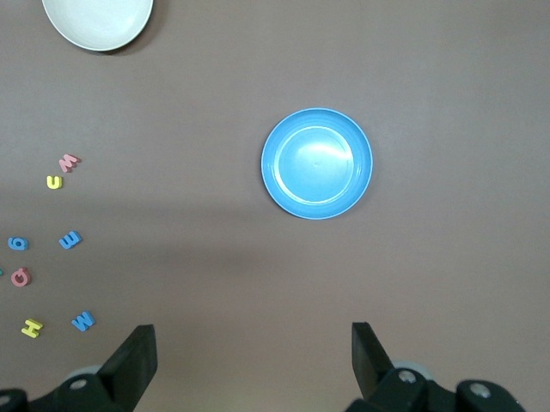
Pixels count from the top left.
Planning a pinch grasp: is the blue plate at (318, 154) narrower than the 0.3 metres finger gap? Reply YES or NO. YES.
